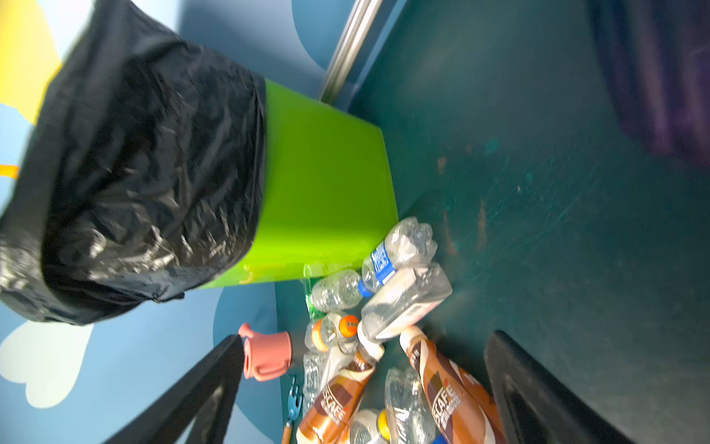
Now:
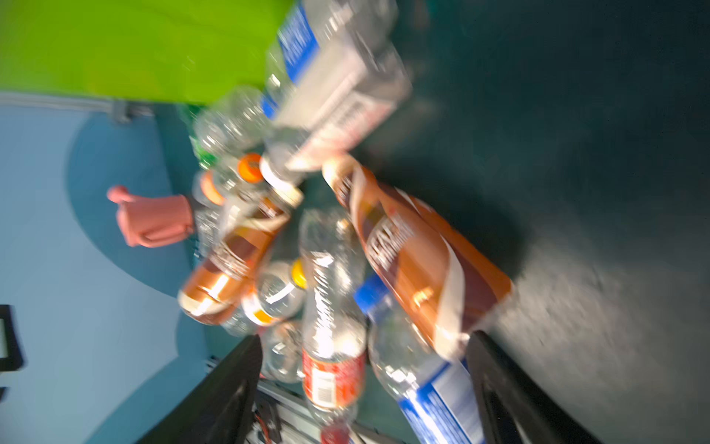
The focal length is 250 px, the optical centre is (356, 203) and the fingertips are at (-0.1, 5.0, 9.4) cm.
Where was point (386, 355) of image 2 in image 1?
out of view
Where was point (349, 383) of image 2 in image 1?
out of view
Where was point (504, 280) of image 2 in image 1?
out of view
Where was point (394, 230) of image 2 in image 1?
[448, 399]
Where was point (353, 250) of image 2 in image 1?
[423, 407]
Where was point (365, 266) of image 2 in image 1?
[435, 425]
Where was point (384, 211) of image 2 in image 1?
[441, 381]
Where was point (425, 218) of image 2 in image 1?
[469, 390]
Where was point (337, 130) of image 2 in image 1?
[408, 317]
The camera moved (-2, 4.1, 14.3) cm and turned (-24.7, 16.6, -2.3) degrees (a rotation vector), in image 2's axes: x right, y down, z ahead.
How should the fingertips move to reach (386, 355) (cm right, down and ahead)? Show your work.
In image 1: out of view, so can't triangulate
Depth by eye ≈ 16.9 cm
Right of the camera ≈ 2.0 cm
Down from the camera ≈ 9.7 cm
From the fingertips = (right, down, depth) - fingertips = (2.0, 9.7, 16.9) - (-0.1, 5.0, 9.4) = (2.1, 4.7, 7.5) cm
Between the fingers? no
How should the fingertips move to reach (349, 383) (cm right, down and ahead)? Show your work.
In image 1: out of view, so can't triangulate
Depth by eye ≈ 21.9 cm
Right of the camera ≈ -0.6 cm
Down from the camera ≈ 14.8 cm
From the fingertips = (right, down, depth) - fingertips = (-0.6, 14.8, 21.9) - (-0.1, 5.0, 9.4) = (-0.5, 9.8, 12.5) cm
Between the fingers? no
